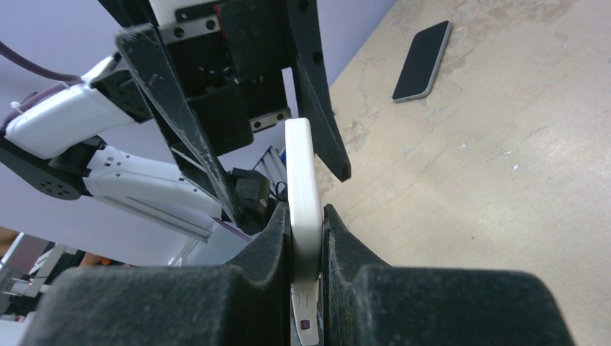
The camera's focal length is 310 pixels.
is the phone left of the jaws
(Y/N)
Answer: N
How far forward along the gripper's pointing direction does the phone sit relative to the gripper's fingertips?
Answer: about 14.8 inches
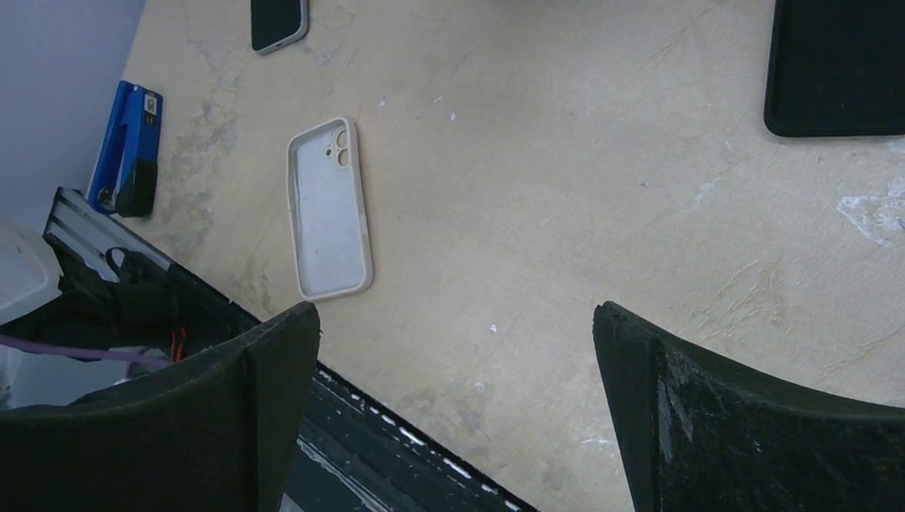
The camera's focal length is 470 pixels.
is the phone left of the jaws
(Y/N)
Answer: Y
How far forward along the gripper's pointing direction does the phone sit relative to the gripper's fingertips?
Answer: about 14.6 inches
